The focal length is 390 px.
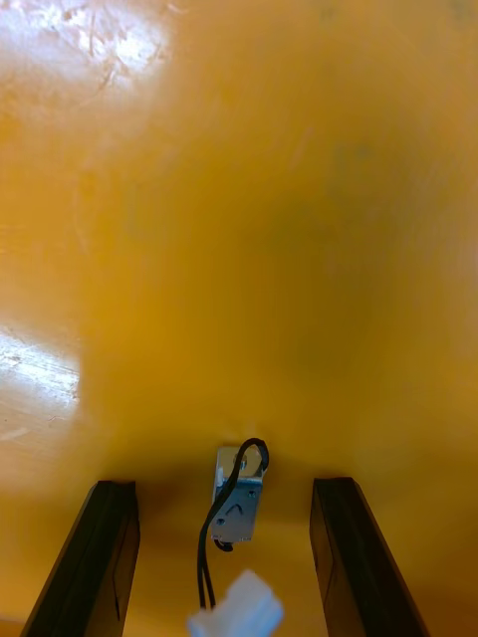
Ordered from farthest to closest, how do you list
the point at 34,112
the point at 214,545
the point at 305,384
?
the point at 214,545 > the point at 305,384 > the point at 34,112

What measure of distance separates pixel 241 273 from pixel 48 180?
0.038 m

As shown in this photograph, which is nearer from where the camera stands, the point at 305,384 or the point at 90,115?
the point at 90,115

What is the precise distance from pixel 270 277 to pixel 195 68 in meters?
0.038

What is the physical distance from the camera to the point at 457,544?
11.0 centimetres

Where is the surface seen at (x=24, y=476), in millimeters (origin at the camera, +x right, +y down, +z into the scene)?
(-50, 41, 95)

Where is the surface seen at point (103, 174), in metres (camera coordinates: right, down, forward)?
(-0.022, -0.023, 0.067)

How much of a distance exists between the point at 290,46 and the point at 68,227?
48mm

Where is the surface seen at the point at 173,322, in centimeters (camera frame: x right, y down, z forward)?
(-1.1, 0.3, 7.9)

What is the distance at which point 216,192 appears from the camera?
0.227ft

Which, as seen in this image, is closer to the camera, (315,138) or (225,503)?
(315,138)

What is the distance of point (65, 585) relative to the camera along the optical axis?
2.78 inches

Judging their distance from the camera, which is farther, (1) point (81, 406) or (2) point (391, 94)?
(1) point (81, 406)

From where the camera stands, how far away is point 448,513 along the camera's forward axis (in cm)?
10.5

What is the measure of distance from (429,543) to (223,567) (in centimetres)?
5.9

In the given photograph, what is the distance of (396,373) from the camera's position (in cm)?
8.6

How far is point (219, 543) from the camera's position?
0.104 m

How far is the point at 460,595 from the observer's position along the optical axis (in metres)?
0.120

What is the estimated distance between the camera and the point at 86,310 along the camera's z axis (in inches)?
3.05

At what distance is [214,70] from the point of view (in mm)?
62

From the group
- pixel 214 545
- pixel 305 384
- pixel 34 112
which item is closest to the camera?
pixel 34 112
